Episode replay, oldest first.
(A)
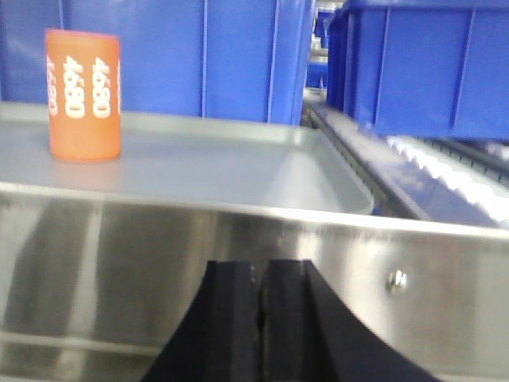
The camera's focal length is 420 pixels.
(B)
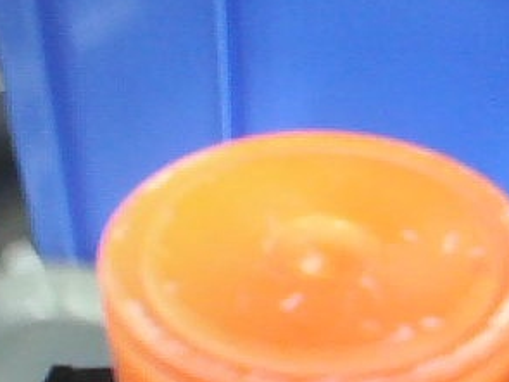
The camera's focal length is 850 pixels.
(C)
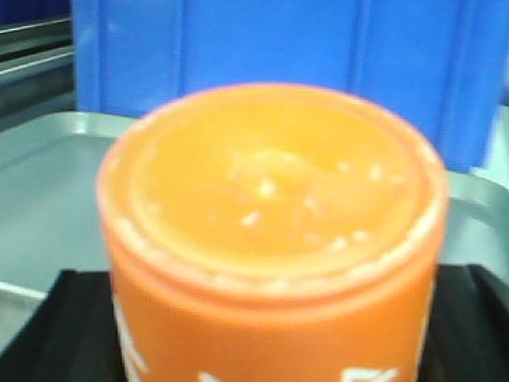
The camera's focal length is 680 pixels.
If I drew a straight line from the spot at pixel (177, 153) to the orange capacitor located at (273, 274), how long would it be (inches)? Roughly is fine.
1 inch
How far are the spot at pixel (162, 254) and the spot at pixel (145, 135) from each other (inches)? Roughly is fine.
1 inch
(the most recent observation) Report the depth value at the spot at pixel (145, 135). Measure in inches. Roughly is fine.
4 inches
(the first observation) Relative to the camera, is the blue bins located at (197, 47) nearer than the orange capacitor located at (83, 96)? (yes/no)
No
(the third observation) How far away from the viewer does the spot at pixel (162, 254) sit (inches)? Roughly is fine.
3 inches
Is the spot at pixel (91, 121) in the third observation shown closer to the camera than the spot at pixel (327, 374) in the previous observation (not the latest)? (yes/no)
No
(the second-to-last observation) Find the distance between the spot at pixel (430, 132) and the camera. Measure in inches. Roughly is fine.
10 inches
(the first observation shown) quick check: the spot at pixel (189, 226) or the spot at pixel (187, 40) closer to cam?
The spot at pixel (189, 226)
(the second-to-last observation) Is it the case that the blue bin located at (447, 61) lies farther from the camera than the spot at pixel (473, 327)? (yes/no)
Yes
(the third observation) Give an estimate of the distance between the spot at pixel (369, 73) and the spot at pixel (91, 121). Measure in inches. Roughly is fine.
9 inches
